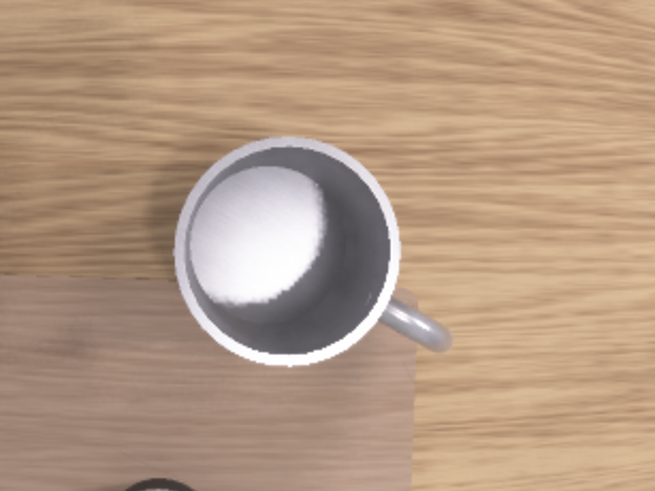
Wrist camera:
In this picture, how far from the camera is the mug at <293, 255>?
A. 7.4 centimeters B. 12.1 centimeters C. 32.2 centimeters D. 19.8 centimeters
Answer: C. 32.2 centimeters
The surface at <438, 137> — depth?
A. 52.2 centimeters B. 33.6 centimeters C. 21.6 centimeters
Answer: B. 33.6 centimeters
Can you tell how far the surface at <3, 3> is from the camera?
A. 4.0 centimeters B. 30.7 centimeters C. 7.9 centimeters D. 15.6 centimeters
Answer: B. 30.7 centimeters
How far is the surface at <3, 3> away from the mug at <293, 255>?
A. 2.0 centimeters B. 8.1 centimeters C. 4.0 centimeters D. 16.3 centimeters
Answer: D. 16.3 centimeters
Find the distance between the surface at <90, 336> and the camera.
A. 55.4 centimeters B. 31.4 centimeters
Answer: B. 31.4 centimeters
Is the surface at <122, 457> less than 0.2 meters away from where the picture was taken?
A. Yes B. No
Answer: B. No
